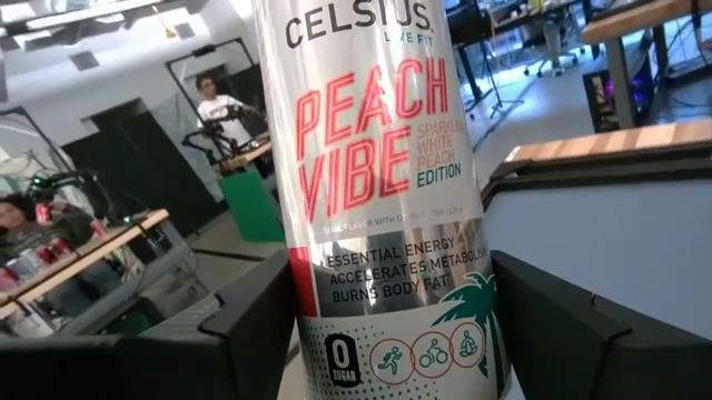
How far is the spot at pixel (17, 168) from where the picture was taken? No need to be exact.
=> 3.2 meters
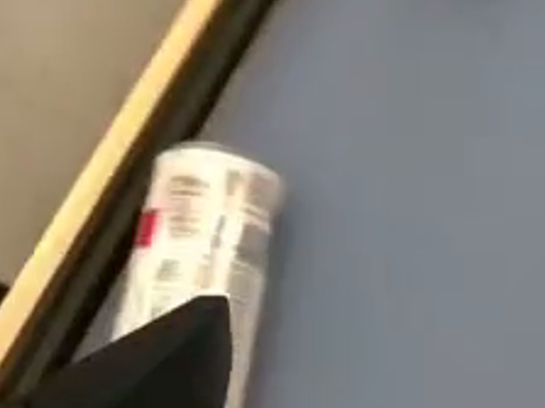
How far is the spot at pixel (284, 128) from where the picture was taken? No need to be exact.
=> 0.4 meters
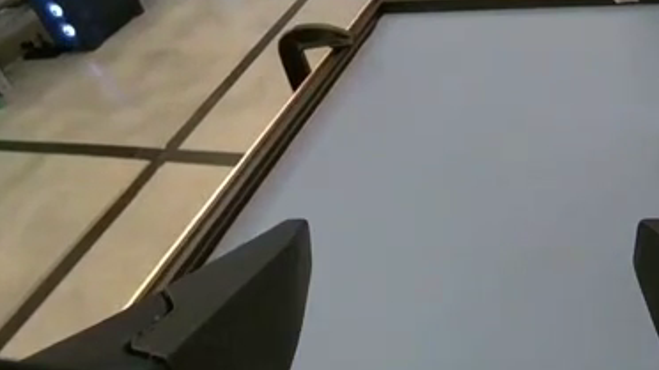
How far is the spot at pixel (273, 9) from where the picture was taken? No need to be exact.
=> 2.9 meters
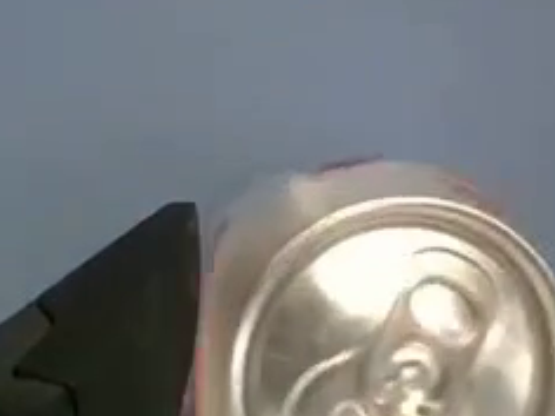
How far is the spot at pixel (391, 116) from where the picture was taken? No need to be exact.
=> 0.2 meters
